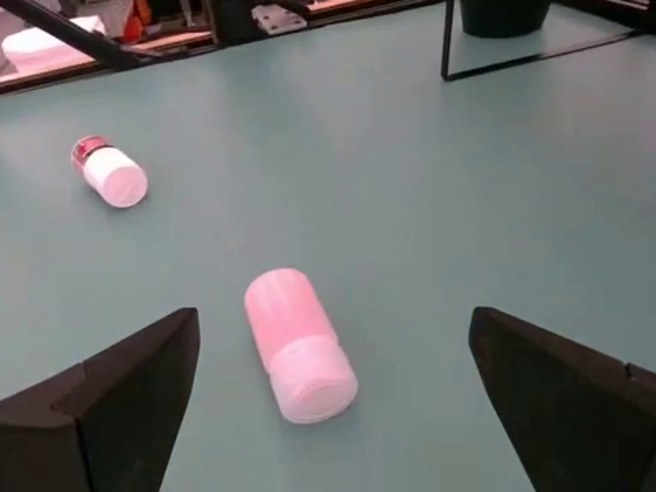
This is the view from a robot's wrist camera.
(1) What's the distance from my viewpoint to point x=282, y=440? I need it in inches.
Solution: Around 6.9 inches.
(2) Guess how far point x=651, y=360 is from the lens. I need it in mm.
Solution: Around 191 millimetres.
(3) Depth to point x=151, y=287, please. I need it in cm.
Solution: Around 24.8 centimetres.
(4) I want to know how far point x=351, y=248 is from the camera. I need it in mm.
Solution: Around 258 millimetres.
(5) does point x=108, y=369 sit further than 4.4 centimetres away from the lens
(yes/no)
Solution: Yes.
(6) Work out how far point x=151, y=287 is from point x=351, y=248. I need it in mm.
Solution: Around 118 millimetres.
